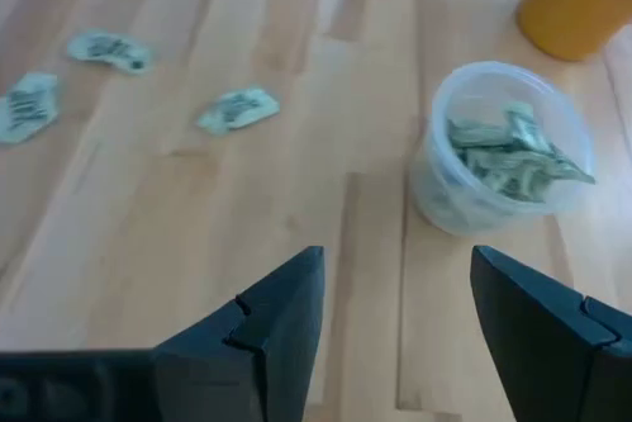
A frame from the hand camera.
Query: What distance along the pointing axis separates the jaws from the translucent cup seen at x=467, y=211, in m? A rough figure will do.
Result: about 0.14 m
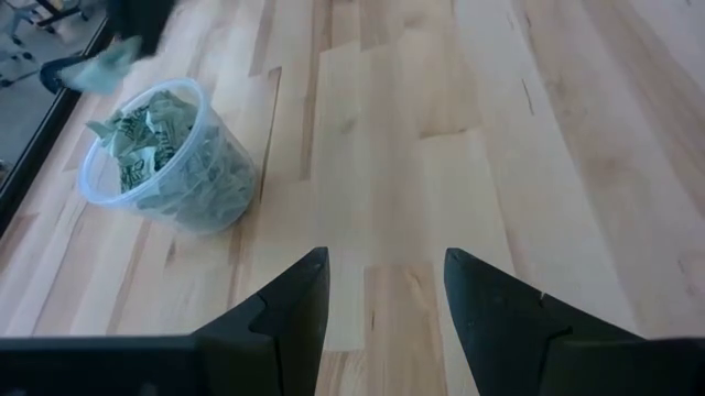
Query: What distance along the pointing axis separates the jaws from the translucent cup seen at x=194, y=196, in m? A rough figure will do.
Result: about 0.13 m
